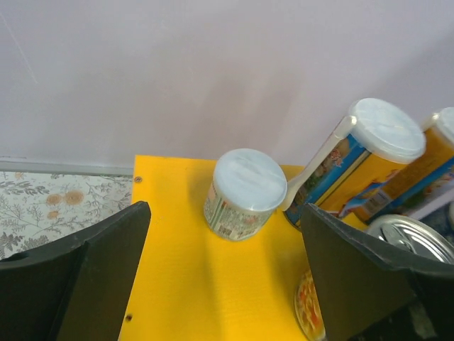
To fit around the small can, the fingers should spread 6.2 centimeters.
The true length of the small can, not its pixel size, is 8.9 centimeters.
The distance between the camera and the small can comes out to 23.3 centimeters.
